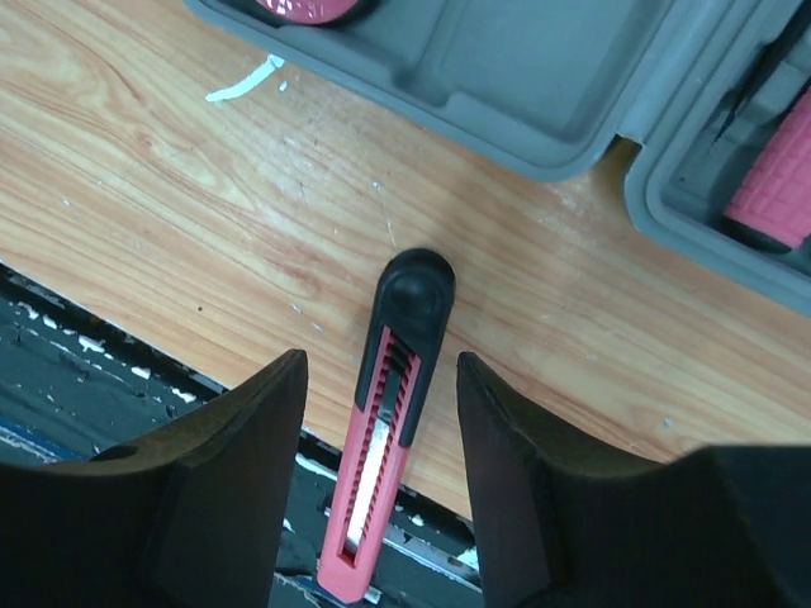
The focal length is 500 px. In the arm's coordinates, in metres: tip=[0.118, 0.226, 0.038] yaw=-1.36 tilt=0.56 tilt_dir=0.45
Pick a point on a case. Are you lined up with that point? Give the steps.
Case: at (534, 82)
Where the gripper would land: (387, 349)
Offset right in the picture ≈ 0.041 m
Offset up in the picture ≈ 0.080 m
Picture right, in the arm's axes = (cos(yaw), sin(yaw)) = (cos(-1.36), sin(-1.36)) = (0.209, -0.978)
Picture up, in the arm's axes = (-sin(yaw), cos(yaw)) = (0.978, 0.209)
Move = offset right · picture right + offset up · picture up = 0.041 · (0.209, -0.978) + 0.080 · (0.978, 0.209) = (0.087, -0.023) m
New position = tip + move = (0.118, 0.226) + (0.087, -0.023) = (0.205, 0.203) m
Distance to move = √(0.087² + (-0.023)²) = 0.090 m
Lined up (within 0.02 m)? 0.090 ≥ 0.02, so no
